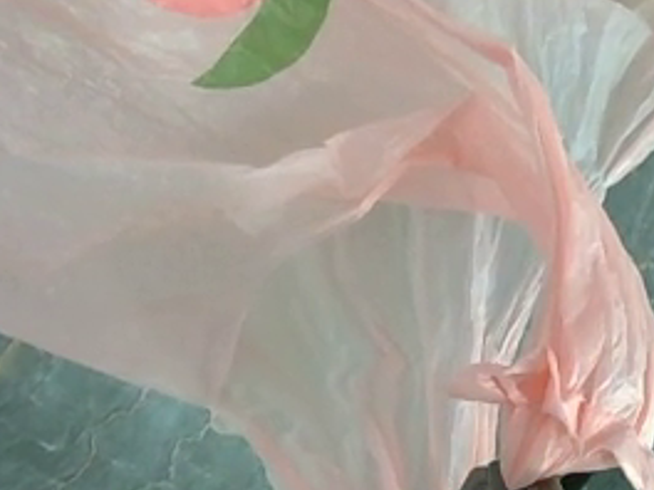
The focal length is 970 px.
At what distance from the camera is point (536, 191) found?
0.15 m

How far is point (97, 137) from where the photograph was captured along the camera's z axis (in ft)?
0.90

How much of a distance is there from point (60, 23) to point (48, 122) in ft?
0.08

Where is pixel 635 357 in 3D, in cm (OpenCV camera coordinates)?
(4.5, 1.6, 13.7)

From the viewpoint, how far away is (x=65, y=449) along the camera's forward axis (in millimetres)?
315

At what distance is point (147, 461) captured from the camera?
1.080ft

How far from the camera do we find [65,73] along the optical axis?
27.3 cm

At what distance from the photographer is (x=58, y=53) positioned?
272 mm

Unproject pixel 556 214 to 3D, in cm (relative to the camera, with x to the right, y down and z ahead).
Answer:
(3.4, -0.5, 14.4)

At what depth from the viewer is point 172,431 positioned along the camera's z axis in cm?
33.2

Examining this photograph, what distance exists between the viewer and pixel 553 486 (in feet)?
0.41

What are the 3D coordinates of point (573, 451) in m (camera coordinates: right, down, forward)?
(0.034, 0.028, 0.129)

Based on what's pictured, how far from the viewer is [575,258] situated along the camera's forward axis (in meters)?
0.14
